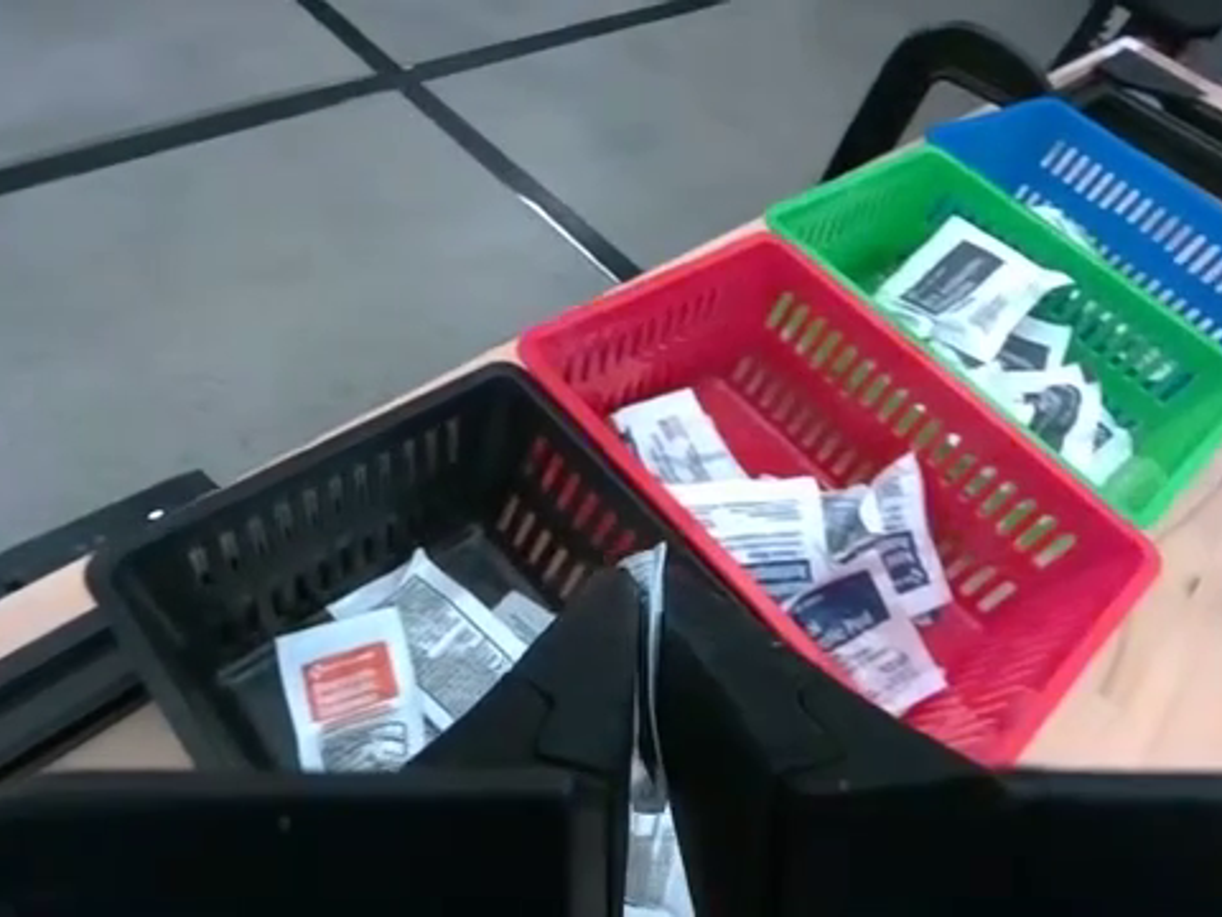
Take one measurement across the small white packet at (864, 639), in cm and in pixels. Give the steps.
Actual size: about 4.0 cm
Edge pixels: (830, 580), (905, 710)
Apparent size = sqrt((905 - 830)^2 + (710 - 580)^2) = 150 px
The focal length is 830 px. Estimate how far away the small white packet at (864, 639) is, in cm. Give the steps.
Distance = focal length * actual size / apparent size = 830 * 4.0 / 150 = 22.1 cm
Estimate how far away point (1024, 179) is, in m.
0.411
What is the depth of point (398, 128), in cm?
187.8
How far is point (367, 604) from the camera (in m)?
0.220
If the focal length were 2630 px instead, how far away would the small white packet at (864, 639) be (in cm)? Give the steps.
Distance = focal length * actual size / apparent size = 2630 * 4.0 / 150 = 70.1 cm
